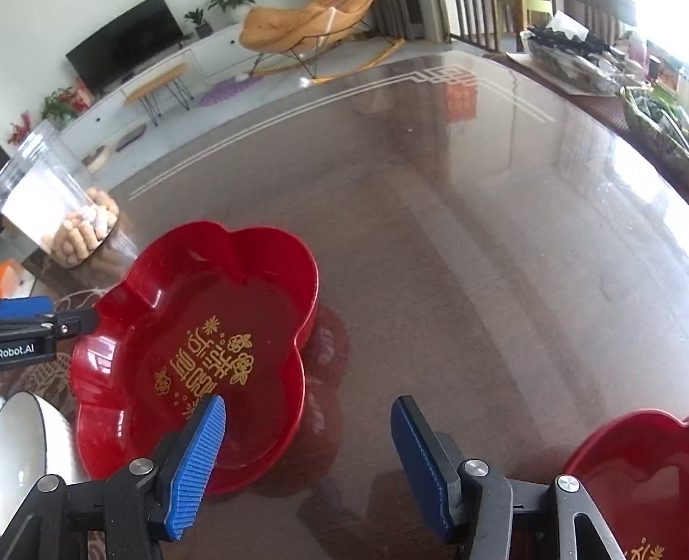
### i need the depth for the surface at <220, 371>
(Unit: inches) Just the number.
7

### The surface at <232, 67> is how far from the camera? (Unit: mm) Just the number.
2057

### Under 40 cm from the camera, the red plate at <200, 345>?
Yes.

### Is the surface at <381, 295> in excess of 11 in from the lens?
No.

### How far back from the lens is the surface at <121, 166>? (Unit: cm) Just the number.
172

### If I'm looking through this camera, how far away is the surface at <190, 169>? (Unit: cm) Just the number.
35

